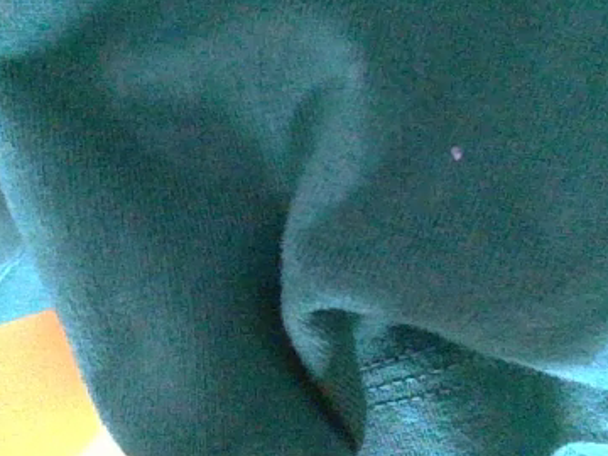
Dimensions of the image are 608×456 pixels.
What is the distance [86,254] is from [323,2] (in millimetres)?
46

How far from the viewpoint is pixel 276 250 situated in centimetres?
10.0

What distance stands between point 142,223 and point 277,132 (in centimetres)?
2.4

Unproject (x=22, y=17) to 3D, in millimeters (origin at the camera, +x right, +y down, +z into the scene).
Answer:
(-38, -28, 87)

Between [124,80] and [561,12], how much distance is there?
58 millimetres

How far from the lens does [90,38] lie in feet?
0.298

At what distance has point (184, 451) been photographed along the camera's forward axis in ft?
0.274

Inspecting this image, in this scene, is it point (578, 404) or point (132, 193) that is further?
point (578, 404)

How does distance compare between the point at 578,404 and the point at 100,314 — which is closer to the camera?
the point at 100,314

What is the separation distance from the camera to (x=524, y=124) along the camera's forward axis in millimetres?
86

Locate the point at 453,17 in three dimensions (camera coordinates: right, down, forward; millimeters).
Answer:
(19, -27, 85)

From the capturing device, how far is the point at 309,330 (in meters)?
0.092

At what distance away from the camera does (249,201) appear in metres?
0.098

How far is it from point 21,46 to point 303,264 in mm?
48

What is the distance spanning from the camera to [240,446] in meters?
0.084

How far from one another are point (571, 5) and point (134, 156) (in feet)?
0.195

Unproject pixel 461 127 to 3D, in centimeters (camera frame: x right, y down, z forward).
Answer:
(2.1, -1.3, 8.8)

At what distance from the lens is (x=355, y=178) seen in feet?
0.300

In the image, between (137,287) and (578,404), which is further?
(578,404)

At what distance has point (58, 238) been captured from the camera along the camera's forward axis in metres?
0.088
